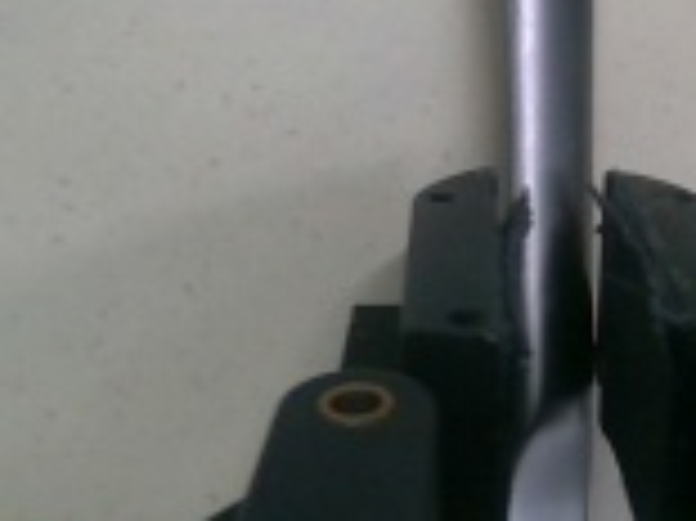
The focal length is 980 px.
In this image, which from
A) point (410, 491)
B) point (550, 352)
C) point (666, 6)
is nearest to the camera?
point (410, 491)

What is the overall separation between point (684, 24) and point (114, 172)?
71mm

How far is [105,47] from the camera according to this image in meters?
0.11

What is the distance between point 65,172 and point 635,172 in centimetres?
6.1

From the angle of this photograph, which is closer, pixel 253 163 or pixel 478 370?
pixel 478 370

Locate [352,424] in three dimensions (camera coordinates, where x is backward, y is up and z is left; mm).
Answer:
(-71, -12, -1)

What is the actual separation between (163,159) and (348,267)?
0.076 feet

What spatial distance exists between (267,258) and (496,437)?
0.04 metres

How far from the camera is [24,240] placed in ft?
0.34

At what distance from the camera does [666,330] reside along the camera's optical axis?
7.5 cm

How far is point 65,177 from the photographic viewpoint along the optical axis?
0.11 meters

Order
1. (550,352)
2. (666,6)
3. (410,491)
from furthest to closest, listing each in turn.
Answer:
1. (666,6)
2. (550,352)
3. (410,491)

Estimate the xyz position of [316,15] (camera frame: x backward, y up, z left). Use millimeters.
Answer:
(-112, 28, 3)

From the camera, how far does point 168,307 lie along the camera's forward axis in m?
0.11

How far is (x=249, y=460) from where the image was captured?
4.15 inches

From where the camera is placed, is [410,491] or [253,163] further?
[253,163]

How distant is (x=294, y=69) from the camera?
0.11 meters

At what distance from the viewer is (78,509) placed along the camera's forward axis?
10.3 cm

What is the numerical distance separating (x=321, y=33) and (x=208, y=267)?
0.03 metres

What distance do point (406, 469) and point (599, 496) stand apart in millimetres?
38

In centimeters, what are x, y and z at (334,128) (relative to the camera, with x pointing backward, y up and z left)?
(-11.1, 1.5, 0.1)

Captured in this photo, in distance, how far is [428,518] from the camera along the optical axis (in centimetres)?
6.2

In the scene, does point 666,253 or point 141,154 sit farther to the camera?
point 141,154
